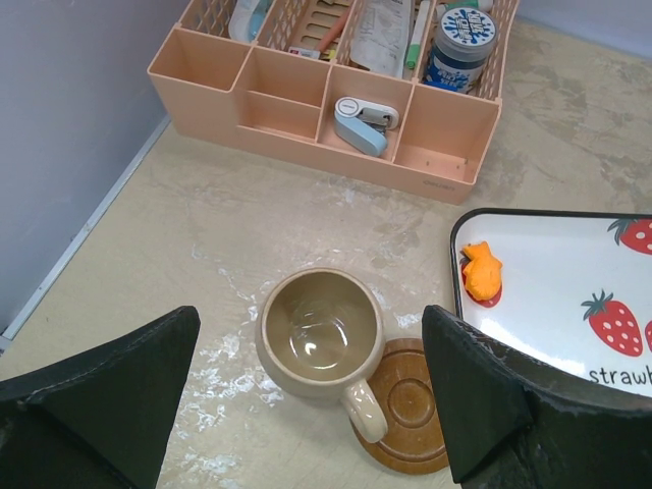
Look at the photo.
the desk at x=204, y=234 camera range - 399 mm
depth of the tan ceramic mug at x=319, y=336 - 354 mm
point x=286, y=17 depth estimate - 456 mm
line length the desk at x=204, y=234 to the orange toy sweet at x=481, y=274 - 273 mm
greater camera distance (point x=378, y=335, the orange toy sweet at x=481, y=274) - the orange toy sweet at x=481, y=274
straight-line distance the brown round wooden saucer at x=408, y=408 to the tan ceramic mug at x=319, y=336 - 97 mm
estimated depth of the brown round wooden saucer at x=408, y=408 - 339 mm
